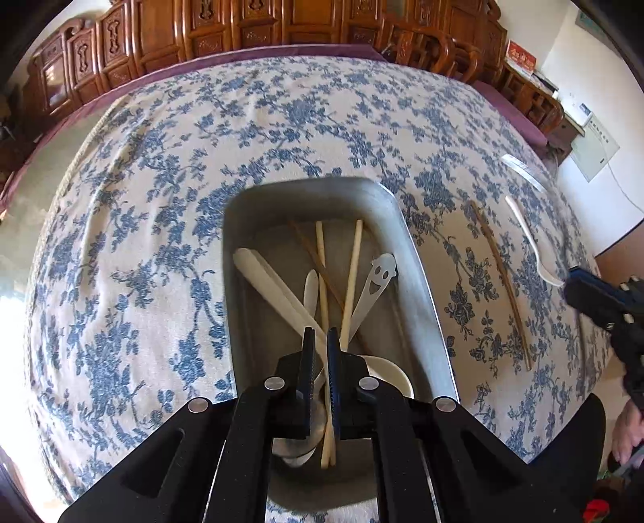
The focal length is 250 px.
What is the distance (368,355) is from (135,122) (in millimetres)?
501

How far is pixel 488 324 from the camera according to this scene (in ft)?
0.647

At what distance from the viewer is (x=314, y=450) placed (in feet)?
0.470

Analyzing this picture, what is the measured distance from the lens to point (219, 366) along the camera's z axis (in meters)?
0.164

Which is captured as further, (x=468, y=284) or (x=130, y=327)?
(x=468, y=284)

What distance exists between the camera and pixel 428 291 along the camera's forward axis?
143mm

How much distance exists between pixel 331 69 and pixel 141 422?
0.620 m

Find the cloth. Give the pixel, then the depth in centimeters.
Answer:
(169, 225), 20.7 centimeters

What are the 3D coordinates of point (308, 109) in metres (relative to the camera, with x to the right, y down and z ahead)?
(-0.019, -0.237, 0.300)

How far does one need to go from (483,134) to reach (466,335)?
1.339 feet

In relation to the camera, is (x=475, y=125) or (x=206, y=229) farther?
(x=475, y=125)

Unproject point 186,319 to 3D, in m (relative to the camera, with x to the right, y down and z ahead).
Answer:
(-0.108, 0.037, 0.175)

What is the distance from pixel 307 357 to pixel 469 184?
310 mm

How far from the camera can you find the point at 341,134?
27.7 cm

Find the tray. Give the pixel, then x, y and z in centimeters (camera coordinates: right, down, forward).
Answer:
[414,258], at (6.2, -1.0, 15.6)

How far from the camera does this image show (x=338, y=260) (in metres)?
0.205

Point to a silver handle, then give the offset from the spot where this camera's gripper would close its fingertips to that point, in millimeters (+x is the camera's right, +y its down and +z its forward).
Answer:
(374,286), offset (40, -25, 53)

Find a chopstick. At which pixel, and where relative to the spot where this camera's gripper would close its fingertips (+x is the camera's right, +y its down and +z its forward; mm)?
[322,282], offset (1, -28, 65)

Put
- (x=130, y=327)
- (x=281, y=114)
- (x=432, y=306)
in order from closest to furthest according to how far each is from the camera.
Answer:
(x=432, y=306)
(x=130, y=327)
(x=281, y=114)

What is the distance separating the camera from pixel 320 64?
1.286ft

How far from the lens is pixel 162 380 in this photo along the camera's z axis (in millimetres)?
153
